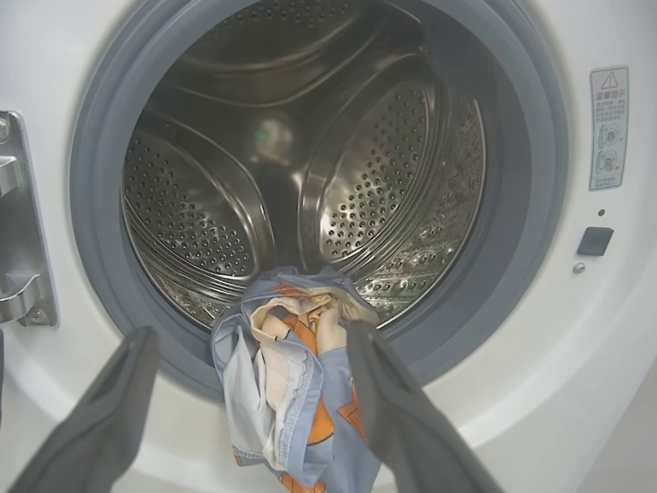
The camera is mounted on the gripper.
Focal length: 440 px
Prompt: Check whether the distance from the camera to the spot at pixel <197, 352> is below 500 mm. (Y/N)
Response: Y

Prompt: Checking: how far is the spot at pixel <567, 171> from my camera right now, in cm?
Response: Its depth is about 30.6 cm.

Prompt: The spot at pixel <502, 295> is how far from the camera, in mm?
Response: 334 mm.

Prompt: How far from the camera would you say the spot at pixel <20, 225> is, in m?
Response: I'd estimate 0.215 m.

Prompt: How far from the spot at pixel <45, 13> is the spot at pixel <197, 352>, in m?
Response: The distance is about 0.232 m.

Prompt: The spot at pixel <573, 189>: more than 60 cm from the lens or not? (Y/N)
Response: N

